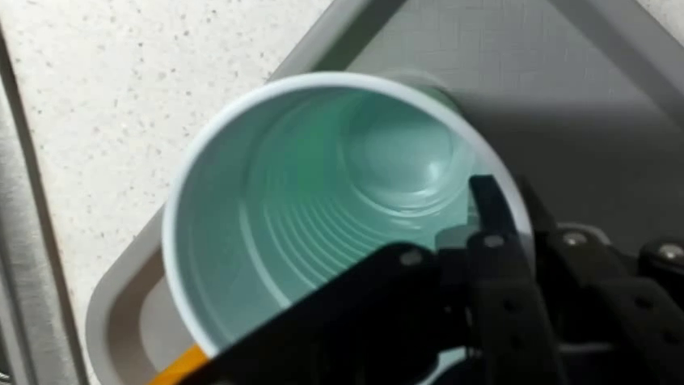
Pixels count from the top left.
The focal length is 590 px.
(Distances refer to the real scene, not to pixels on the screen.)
Query: Distance from point [293, 23] to point [196, 21]?
Result: around 4.5 centimeters
Query: Can you estimate how far point [62, 170] is from point [155, 10]?
Result: around 9.6 centimeters
Query: What's the distance to point [196, 21] from the camera position?
Result: around 26.3 centimeters
Query: Need the camera-distance difference: point [79, 270] minus point [293, 23].
Result: around 6.6 centimeters
Query: In this picture, how far from the camera is point [62, 170]?
Result: around 30.3 centimeters
Query: Work out how far point [79, 270] is from point [564, 18].
Result: around 26.5 centimeters
Query: Check if point [564, 18] is closer to camera than point [155, 10]. Write 1 for yes and 0 for no.
Result: 1
Query: Please report the distance between the lens and point [475, 10].
Result: around 23.3 centimeters
